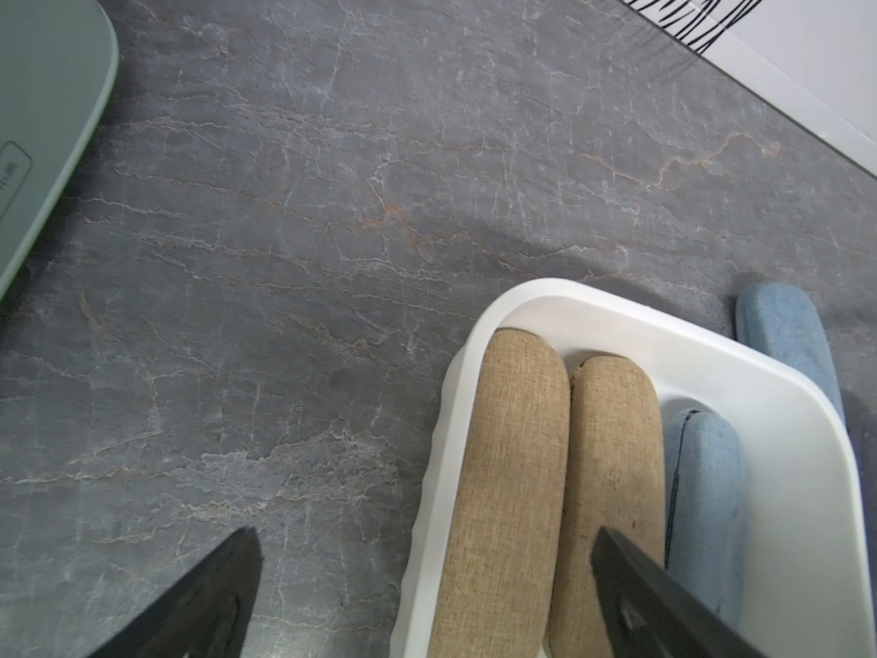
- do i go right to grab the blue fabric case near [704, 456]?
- yes
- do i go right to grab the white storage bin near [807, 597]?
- yes
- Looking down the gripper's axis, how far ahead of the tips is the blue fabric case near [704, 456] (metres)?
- approximately 0.106 m
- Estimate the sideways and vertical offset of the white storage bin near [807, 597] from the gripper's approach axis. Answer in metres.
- 0.217 m to the right; 0.134 m down
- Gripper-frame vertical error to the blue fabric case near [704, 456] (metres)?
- 0.076 m down
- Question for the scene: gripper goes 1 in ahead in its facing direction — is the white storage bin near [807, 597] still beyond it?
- yes
